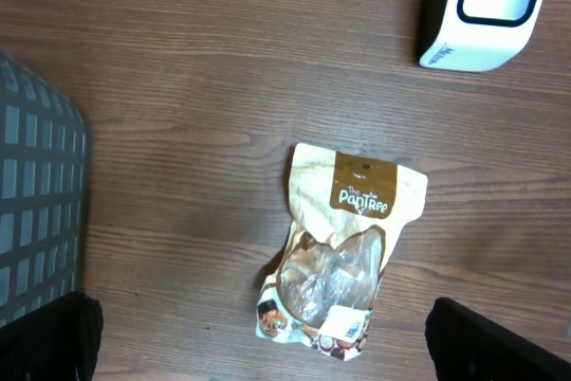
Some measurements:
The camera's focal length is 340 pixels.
Input: What left-right and up-down translation of the end effector aligns it with the barcode at (353,329), leaving depth alone, in centimeters? Format: JSON Count right and down as positive.
Output: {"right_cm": 10.2, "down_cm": 22.7}
Input: right of the claw: the packet at (355,195)? Format: JSON
Output: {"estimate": true}
Input: What is the full left/right, up/down, forward/back move of the jaws toward the grey basket at (5,137), in centimeters? Format: JSON Use signs: + is right and down and forward.
Output: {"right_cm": -16.7, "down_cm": -0.6, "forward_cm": 14.5}
